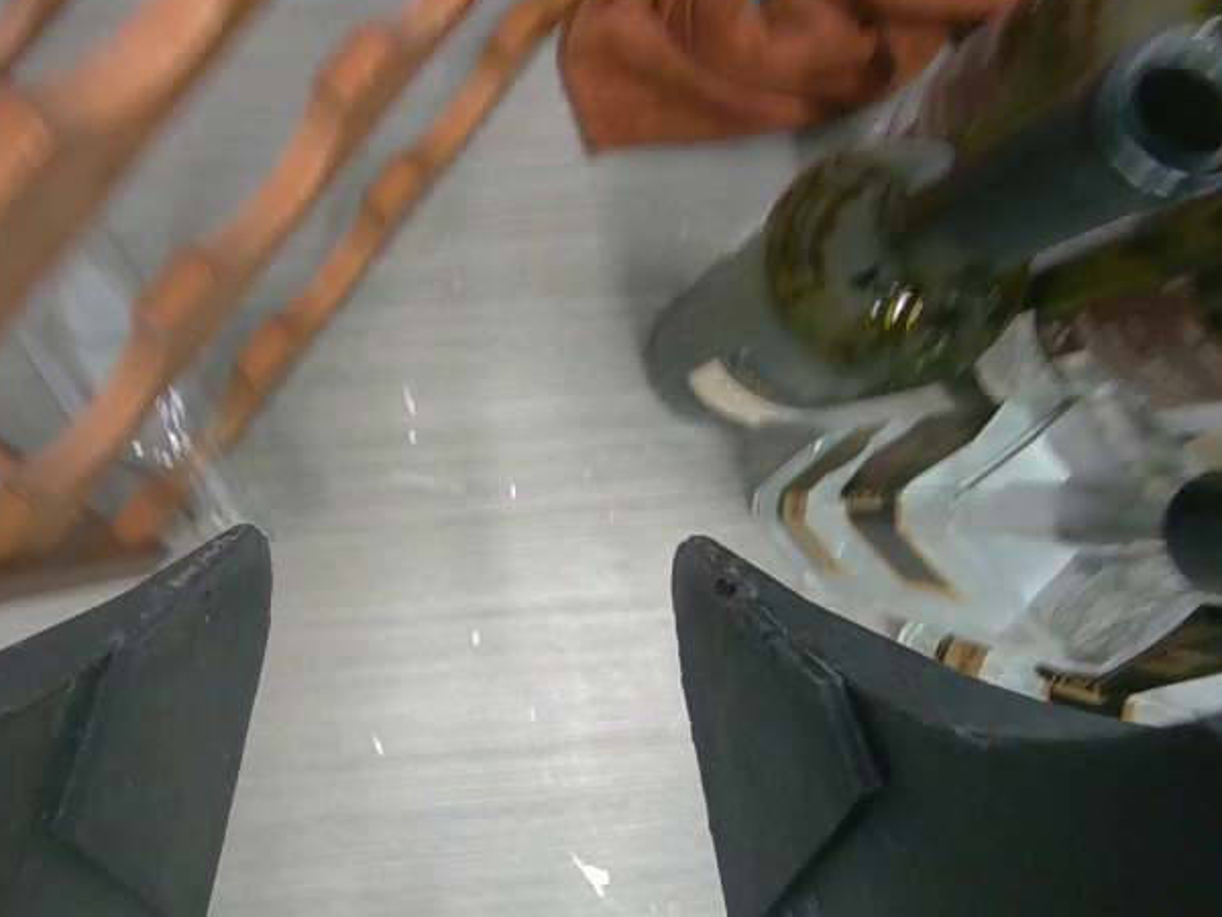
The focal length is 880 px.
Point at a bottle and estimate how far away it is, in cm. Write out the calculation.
Position in the image: (852, 310)
Edges: (924, 141), (996, 334)
Apparent size = sqrt((996 - 924)^2 + (334 - 141)^2) = 206 px
Physical size: about 5.5 cm
Distance from the camera = focal length * physical size / apparent size = 880 * 5.5 / 206 = 23.5 cm
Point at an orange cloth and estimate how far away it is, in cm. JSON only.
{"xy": [713, 51], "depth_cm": 42.0}
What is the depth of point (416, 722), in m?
0.43
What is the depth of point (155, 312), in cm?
28.3
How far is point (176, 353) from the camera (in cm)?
30.1
